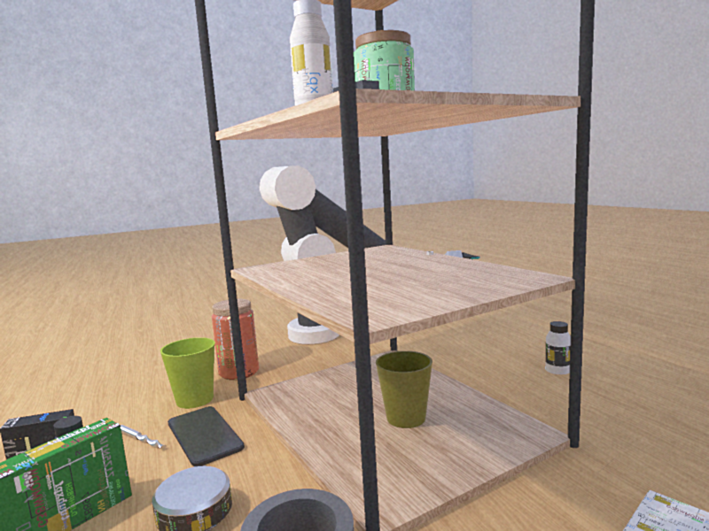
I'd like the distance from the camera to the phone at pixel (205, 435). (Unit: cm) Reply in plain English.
Looks like 71.7 centimeters.

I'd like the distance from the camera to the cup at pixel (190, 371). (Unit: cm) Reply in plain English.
Looks like 80.2 centimeters.

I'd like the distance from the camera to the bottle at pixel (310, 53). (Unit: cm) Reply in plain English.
Looks like 52.3 centimeters.

